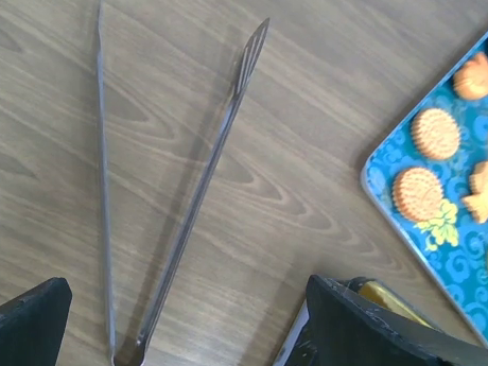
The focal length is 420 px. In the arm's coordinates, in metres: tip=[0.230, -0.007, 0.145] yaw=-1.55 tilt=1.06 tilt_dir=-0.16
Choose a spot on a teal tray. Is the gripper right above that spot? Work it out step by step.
Teal tray: pixel (450, 243)
Going straight down, the gripper lands at: (127, 295)
Offset right in the image ≈ 0.291 m
Offset up in the image ≈ 0.044 m
Image right, in the arm's axes = (cos(yaw), sin(yaw)) = (cos(-1.55), sin(-1.55)) = (0.021, -1.000)
Image up, in the arm's axes = (-sin(yaw), cos(yaw)) = (1.000, 0.021)
Move = offset right × image right + offset up × image up = 0.291 × (0.021, -1.000) + 0.044 × (1.000, 0.021) = (0.050, -0.290) m
New position = tip + move = (0.230, -0.007) + (0.050, -0.290) = (0.280, -0.297) m
Length of the move = √(0.050² + (-0.290)²) = 0.294 m
Lined up (within 0.02 m)? 0.294 ≥ 0.02, so no
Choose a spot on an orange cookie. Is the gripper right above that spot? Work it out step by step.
Orange cookie: pixel (417, 188)
Going straight down, the gripper lands at: (127, 295)
Offset right in the image ≈ 0.244 m
Offset up in the image ≈ 0.089 m
Image right, in the arm's axes = (cos(yaw), sin(yaw)) = (cos(-1.55), sin(-1.55)) = (0.021, -1.000)
Image up, in the arm's axes = (-sin(yaw), cos(yaw)) = (1.000, 0.021)
Move = offset right × image right + offset up × image up = 0.244 × (0.021, -1.000) + 0.089 × (1.000, 0.021) = (0.094, -0.242) m
New position = tip + move = (0.230, -0.007) + (0.094, -0.242) = (0.324, -0.249) m
Length of the move = √(0.094² + (-0.242)²) = 0.260 m
Lined up (within 0.02 m)? 0.260 ≥ 0.02, so no
